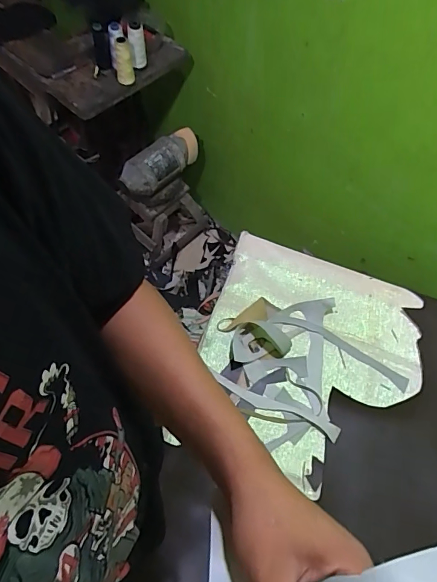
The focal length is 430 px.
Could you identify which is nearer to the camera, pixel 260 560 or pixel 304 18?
pixel 260 560

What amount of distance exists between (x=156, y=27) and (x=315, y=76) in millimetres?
495

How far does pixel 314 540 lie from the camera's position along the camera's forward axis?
27.5 cm

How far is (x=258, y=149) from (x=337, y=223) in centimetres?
34.3

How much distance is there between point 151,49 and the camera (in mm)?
1211

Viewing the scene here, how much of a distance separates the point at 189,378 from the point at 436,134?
838 mm

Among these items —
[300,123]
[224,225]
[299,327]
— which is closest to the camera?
[299,327]

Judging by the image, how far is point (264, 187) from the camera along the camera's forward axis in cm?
142.1

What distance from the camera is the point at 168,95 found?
4.808ft

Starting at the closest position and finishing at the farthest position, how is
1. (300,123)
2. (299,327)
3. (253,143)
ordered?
(299,327)
(300,123)
(253,143)

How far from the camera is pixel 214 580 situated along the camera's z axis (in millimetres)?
296

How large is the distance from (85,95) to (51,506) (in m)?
1.08

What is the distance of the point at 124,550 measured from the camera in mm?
399

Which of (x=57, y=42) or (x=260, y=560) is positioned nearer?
(x=260, y=560)

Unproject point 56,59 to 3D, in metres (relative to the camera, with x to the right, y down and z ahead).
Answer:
(-0.447, -0.639, 1.173)

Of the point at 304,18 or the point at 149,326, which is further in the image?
the point at 304,18

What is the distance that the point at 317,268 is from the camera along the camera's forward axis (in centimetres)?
88.0

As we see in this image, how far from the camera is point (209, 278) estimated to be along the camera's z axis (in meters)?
1.64

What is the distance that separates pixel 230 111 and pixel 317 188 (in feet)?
1.23

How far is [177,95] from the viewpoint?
4.749 feet

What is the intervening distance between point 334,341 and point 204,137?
0.97 meters

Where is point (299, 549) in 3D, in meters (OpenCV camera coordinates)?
(0.051, 0.166, 0.272)

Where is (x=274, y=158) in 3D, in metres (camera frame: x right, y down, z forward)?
(0.174, -0.410, 1.314)
